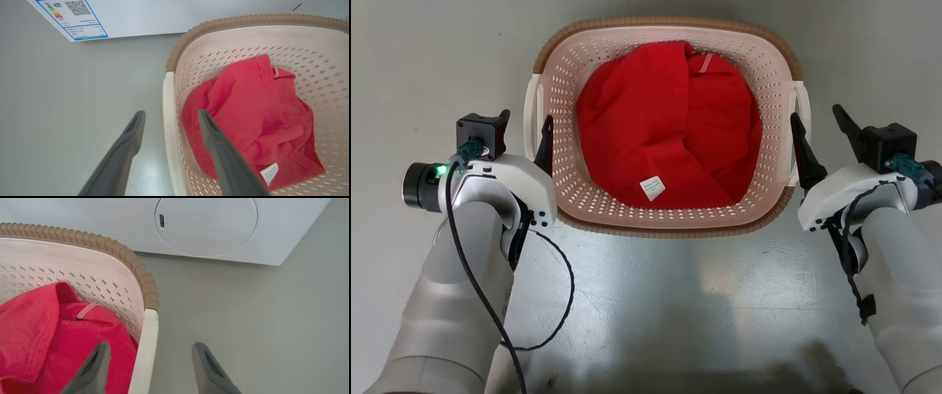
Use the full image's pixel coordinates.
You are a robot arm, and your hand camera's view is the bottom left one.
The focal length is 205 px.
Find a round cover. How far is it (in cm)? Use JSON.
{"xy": [206, 217], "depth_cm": 22.9}
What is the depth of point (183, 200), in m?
0.212
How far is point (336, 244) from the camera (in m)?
0.302
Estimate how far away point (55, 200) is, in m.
0.242
